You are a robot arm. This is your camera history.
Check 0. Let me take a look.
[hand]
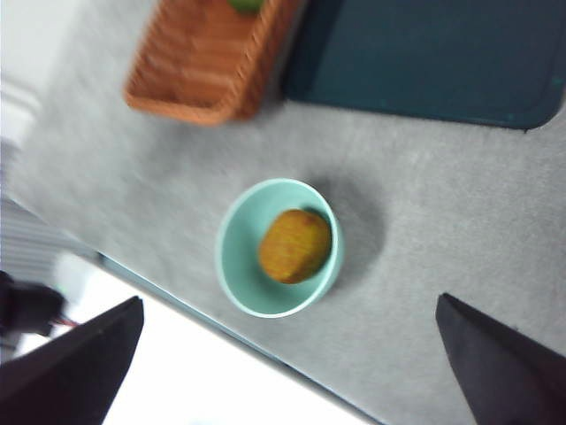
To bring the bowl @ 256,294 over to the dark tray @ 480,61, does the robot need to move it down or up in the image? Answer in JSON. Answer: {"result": "up"}
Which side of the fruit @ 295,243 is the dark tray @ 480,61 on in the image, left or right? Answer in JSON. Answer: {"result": "right"}
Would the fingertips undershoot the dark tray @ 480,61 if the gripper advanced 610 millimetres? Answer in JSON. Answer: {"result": false}
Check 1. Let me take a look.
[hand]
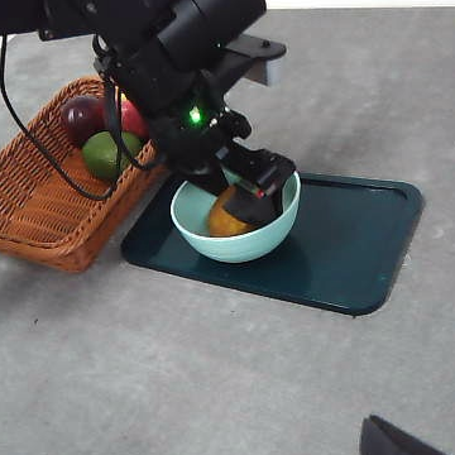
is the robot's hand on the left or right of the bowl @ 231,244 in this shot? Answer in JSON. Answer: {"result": "left"}
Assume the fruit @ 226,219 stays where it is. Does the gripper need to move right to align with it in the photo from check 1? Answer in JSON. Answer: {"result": true}
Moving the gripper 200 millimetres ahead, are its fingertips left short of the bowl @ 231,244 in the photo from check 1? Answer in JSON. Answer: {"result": true}
